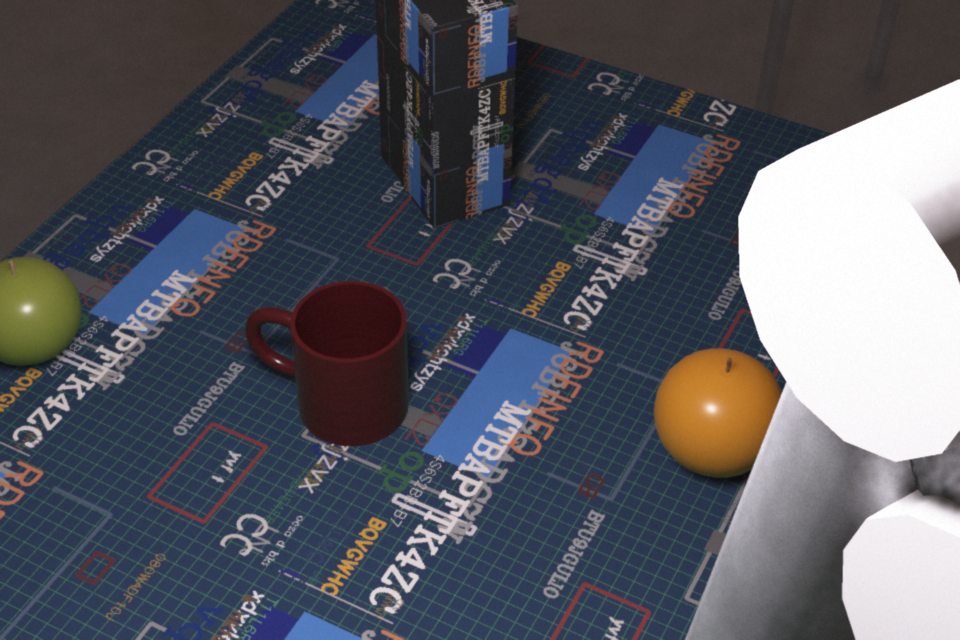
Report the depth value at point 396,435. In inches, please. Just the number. 36.9
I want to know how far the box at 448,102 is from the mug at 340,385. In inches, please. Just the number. 8.9
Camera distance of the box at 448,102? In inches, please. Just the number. 39.5
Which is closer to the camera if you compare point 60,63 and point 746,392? point 746,392
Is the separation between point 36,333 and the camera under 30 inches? no
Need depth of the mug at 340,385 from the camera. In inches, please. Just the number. 35.1
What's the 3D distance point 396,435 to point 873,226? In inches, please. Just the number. 23.9
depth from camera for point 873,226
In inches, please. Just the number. 14.0
